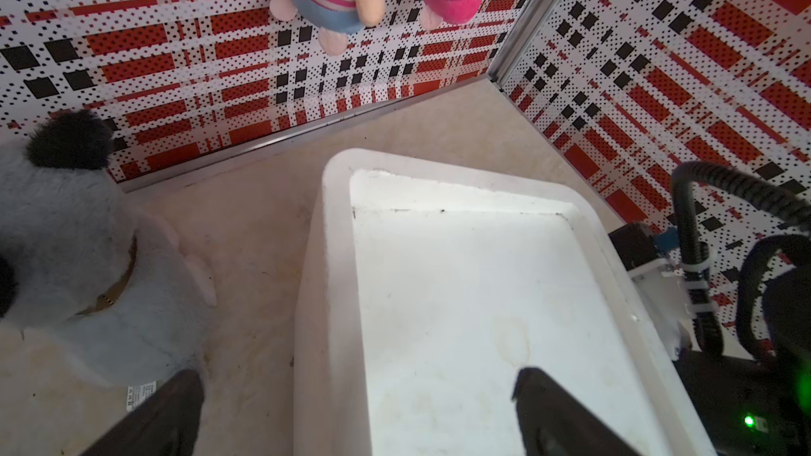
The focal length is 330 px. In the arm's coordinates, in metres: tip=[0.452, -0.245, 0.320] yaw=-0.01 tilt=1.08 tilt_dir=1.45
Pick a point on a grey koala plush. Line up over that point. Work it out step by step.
Grey koala plush: pixel (33, 247)
Going straight down, the gripper lands at: (298, 425)
Gap right in the picture ~ -0.170 m
Gap up in the picture ~ 0.074 m
Picture right, in the arm's axes = (cos(yaw), sin(yaw)) = (cos(-0.01), sin(-0.01)) = (1.000, -0.010)
Picture up, in the arm's axes = (-sin(yaw), cos(yaw)) = (0.010, 1.000)
Move = gap right * picture right + gap up * picture up = -0.170 * (1.000, -0.010) + 0.074 * (0.010, 1.000) = (-0.169, 0.076) m
Goal = tip + move = (0.452, -0.245) + (-0.169, 0.076) = (0.283, -0.169) m
Length of the move = sqrt((-0.169)**2 + 0.076**2) = 0.185 m
Lined up before the move (within 0.02 m)? 0.185 >= 0.02, so no
